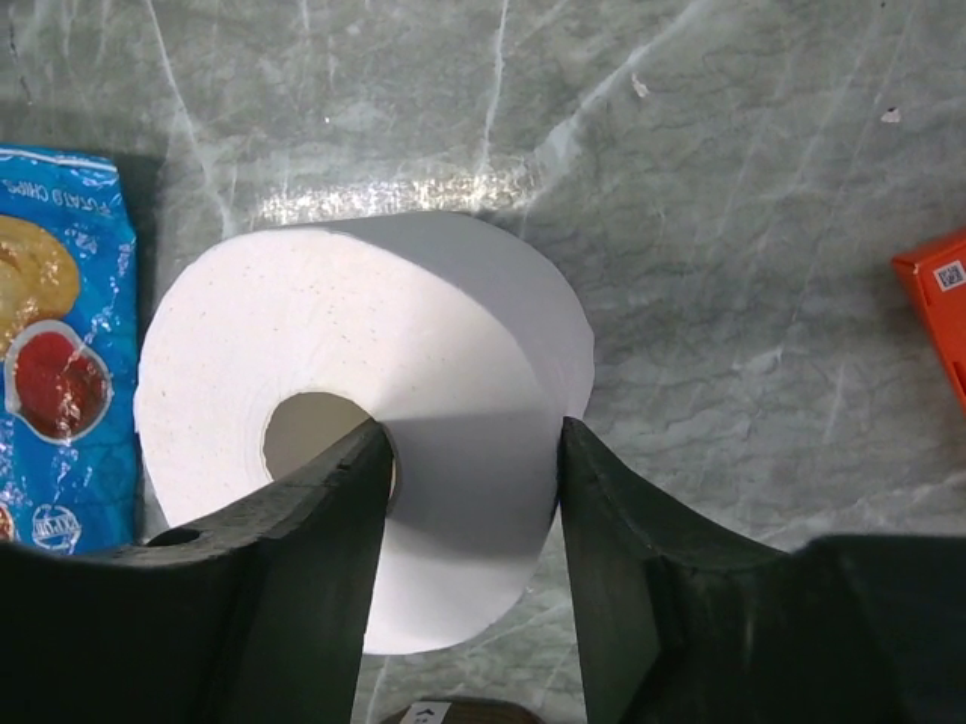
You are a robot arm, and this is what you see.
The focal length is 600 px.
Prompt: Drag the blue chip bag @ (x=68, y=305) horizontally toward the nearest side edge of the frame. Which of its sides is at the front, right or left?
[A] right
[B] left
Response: B

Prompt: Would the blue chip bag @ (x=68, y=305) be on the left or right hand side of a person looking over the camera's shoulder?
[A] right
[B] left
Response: B

